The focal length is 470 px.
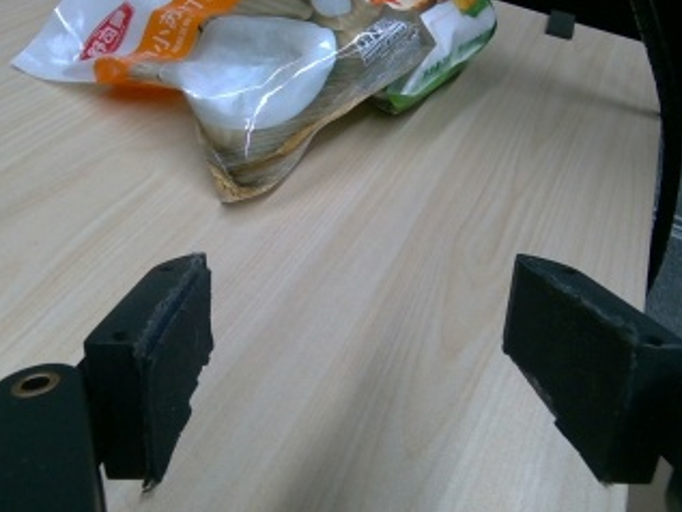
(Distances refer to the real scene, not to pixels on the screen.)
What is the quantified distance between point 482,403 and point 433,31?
0.199m

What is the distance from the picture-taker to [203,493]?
0.464ft

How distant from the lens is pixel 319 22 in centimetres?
24.0

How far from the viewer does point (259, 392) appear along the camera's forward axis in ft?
0.537

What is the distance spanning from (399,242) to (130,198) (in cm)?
12.7

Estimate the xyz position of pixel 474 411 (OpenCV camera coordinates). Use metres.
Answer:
(0.047, 0.056, 0.169)

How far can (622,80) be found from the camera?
1.109ft

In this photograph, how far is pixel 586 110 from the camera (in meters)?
0.306

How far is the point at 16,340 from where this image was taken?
6.45 inches

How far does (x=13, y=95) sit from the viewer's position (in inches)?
9.98

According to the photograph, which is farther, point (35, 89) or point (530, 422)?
point (35, 89)

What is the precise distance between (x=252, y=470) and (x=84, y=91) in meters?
0.234

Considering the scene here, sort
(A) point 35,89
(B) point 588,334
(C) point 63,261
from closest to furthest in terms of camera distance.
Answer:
(B) point 588,334 < (C) point 63,261 < (A) point 35,89

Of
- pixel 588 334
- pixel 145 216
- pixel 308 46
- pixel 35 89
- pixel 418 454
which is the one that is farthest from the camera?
pixel 35 89

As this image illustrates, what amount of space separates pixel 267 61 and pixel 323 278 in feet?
0.379

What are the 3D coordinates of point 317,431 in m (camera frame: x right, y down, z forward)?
(-0.008, 0.059, 0.158)

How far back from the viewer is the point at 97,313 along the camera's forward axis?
0.575 ft

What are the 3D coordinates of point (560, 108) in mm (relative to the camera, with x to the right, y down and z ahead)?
(140, -94, 304)

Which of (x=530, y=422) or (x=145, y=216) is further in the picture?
(x=145, y=216)

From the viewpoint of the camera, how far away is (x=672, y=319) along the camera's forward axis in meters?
0.959

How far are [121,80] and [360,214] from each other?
15.0 cm

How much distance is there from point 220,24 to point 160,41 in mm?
40
